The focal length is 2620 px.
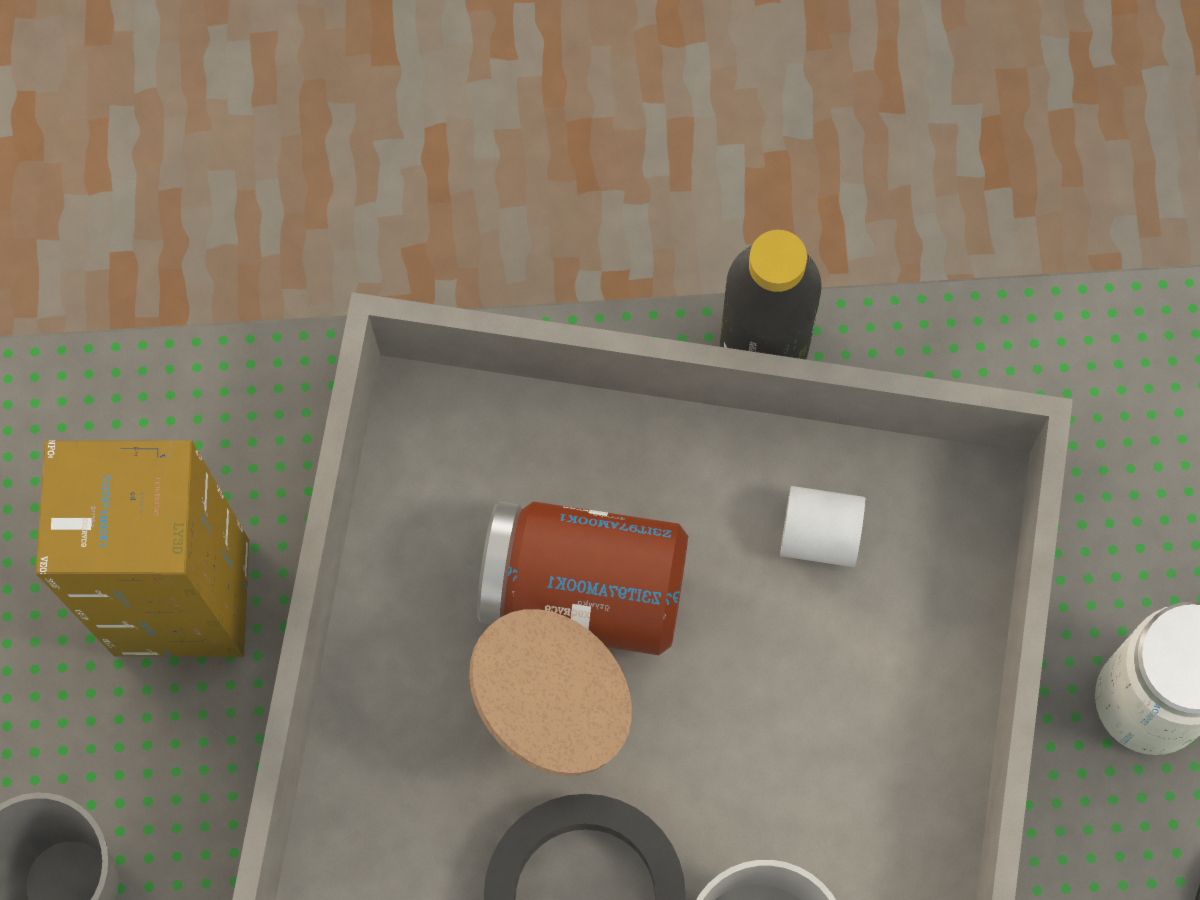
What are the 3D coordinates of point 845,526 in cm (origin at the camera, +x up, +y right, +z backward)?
(-4.2, 13.5, -144.5)

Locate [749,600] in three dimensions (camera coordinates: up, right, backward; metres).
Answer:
(-0.085, 0.084, -1.475)

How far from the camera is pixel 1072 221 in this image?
8.246ft

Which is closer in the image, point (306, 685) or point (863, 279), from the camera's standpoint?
point (306, 685)

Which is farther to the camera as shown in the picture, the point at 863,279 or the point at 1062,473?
the point at 863,279

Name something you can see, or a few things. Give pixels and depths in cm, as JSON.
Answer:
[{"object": "bottle", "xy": [771, 297], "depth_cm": 139.4}, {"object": "box", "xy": [143, 547], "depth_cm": 127.9}]

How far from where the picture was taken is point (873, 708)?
4.780ft

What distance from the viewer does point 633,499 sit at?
1491mm

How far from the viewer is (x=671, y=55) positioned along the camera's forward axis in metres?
2.565

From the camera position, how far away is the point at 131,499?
128.6 centimetres

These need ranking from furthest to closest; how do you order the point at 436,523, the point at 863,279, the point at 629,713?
the point at 863,279 → the point at 436,523 → the point at 629,713

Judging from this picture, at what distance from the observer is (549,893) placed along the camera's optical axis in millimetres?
1431

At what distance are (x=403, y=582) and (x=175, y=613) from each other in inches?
6.33

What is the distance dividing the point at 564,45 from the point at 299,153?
11.02 inches

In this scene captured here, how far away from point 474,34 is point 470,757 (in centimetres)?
126.3

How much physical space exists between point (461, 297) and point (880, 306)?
40.14 inches

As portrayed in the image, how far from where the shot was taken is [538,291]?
2.500 meters

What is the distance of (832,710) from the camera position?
1.457m
